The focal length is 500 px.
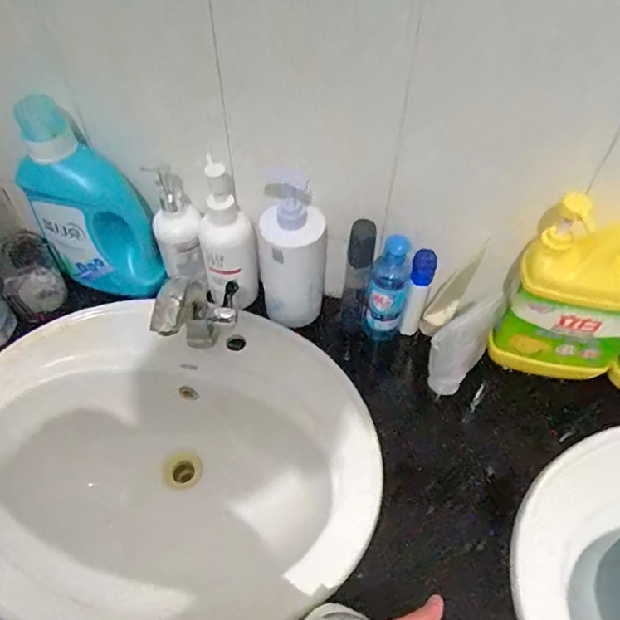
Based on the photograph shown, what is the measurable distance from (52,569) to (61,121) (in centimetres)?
53.4

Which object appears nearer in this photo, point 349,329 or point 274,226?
point 274,226

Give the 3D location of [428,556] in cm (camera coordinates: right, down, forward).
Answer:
(18.1, 37.6, 74.3)

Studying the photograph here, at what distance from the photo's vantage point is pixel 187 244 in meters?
0.681

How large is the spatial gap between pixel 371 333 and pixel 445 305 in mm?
104

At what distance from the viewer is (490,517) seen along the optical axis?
2.412 feet

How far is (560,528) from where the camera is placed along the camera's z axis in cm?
54.2

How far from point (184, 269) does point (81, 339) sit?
178 millimetres

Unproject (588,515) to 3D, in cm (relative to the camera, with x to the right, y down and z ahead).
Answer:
(30.6, 22.6, 55.1)

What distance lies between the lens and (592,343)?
23.64 inches

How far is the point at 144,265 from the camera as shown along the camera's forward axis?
72.3cm

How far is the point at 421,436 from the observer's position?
30.63 inches

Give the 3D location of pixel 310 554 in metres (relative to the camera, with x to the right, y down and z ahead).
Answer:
(0.001, 0.265, 0.521)

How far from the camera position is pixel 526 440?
0.736 meters

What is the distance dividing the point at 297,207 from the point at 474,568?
573mm

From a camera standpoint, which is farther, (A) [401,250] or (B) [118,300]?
(B) [118,300]

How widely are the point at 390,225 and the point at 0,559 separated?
1.977 ft

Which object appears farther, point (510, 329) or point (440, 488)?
point (440, 488)

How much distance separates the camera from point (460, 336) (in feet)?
1.864

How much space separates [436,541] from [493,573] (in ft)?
0.281

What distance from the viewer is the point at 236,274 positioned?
0.689 m
